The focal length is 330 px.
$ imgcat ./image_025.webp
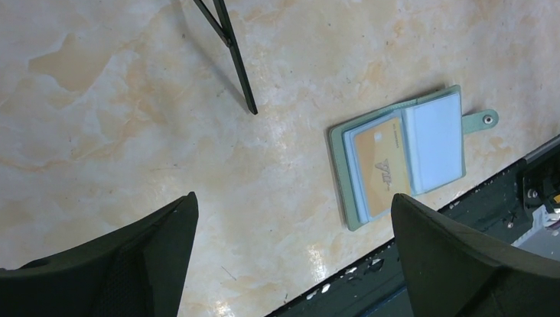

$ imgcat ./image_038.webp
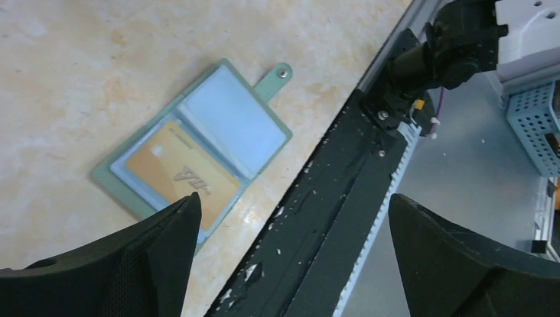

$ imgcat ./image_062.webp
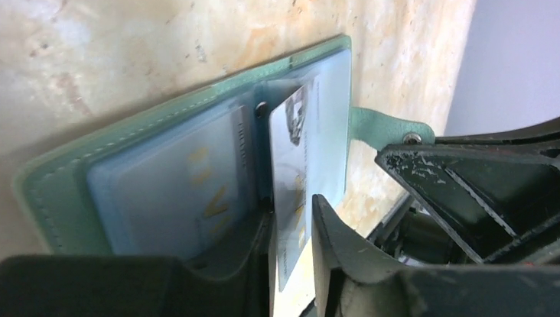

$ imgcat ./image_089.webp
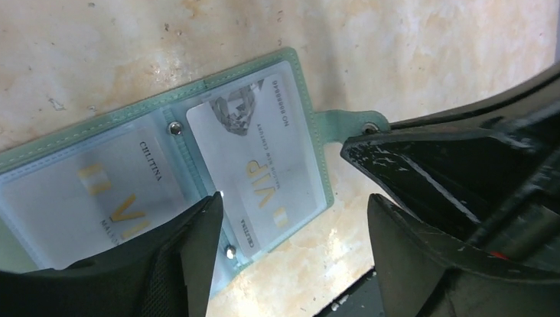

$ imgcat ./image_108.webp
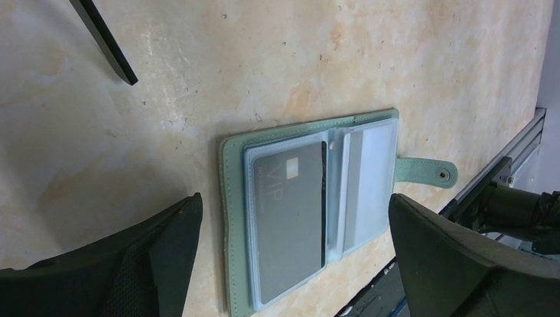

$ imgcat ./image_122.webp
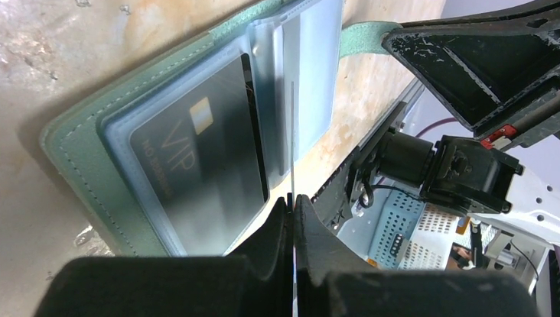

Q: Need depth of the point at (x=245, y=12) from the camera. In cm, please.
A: 12.0 cm.
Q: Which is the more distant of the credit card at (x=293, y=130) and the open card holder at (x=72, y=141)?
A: The credit card.
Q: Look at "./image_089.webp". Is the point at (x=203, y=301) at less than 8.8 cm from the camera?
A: No.
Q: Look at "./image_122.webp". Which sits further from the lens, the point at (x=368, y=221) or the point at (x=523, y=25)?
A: The point at (x=368, y=221).
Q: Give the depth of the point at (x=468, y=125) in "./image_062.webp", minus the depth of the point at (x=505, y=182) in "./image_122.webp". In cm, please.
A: 28.0 cm.
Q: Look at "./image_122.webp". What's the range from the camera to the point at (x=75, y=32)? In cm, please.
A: 7.8 cm.
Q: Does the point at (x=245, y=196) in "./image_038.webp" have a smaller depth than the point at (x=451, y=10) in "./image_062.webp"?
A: Yes.
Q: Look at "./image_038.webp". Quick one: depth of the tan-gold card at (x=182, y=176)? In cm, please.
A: 28.0 cm.
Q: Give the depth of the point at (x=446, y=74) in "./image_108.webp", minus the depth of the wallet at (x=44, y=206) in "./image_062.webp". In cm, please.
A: 22.3 cm.
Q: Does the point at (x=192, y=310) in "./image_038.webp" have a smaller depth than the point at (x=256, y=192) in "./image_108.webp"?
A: No.
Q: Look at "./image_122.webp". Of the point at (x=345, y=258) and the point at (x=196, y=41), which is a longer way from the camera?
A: The point at (x=196, y=41).
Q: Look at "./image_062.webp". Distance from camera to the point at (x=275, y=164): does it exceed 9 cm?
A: Yes.
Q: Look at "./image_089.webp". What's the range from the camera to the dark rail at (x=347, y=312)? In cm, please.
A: 25.0 cm.
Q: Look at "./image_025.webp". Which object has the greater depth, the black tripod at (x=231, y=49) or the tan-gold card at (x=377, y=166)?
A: The tan-gold card.
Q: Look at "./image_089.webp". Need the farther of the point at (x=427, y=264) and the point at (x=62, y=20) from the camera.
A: The point at (x=62, y=20).
